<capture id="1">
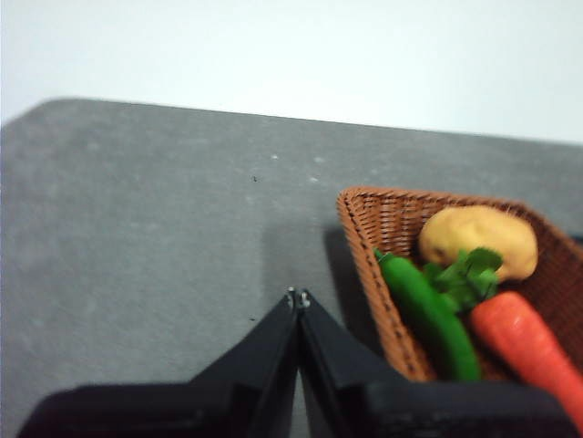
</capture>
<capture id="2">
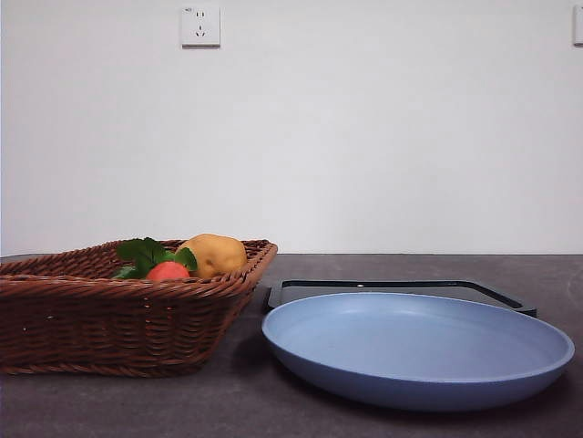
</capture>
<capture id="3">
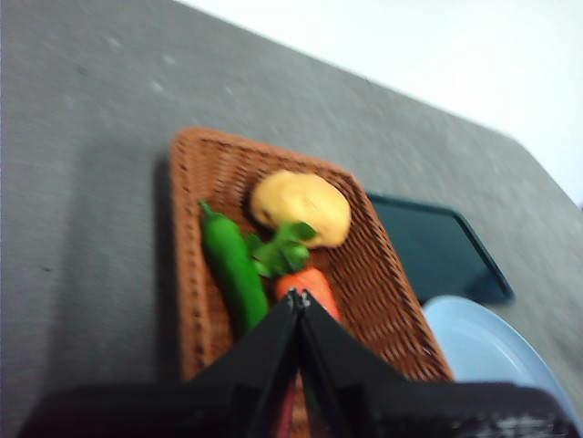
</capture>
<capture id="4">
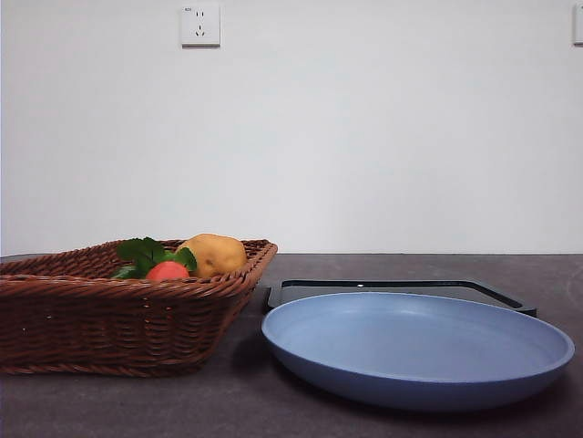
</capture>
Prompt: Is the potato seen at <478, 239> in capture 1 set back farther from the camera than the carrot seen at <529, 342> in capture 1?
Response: yes

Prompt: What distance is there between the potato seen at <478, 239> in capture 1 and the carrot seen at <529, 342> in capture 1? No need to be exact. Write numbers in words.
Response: nine centimetres

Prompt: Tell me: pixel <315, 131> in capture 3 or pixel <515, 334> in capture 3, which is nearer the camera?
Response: pixel <515, 334> in capture 3

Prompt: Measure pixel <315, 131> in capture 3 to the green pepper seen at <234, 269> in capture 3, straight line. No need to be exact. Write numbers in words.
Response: thirty-three centimetres

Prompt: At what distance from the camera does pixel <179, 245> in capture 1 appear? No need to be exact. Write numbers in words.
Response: thirty-seven centimetres

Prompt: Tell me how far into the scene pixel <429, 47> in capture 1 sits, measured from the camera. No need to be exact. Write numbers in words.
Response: seventy centimetres

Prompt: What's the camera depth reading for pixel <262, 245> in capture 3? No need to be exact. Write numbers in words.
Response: thirty-two centimetres

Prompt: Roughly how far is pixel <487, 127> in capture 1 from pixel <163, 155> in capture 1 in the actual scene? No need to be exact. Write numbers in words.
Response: sixty centimetres

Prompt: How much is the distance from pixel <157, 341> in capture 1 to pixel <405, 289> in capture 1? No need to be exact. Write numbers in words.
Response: eighteen centimetres

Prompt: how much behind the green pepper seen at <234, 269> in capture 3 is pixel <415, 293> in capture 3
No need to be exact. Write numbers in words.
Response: fifteen centimetres

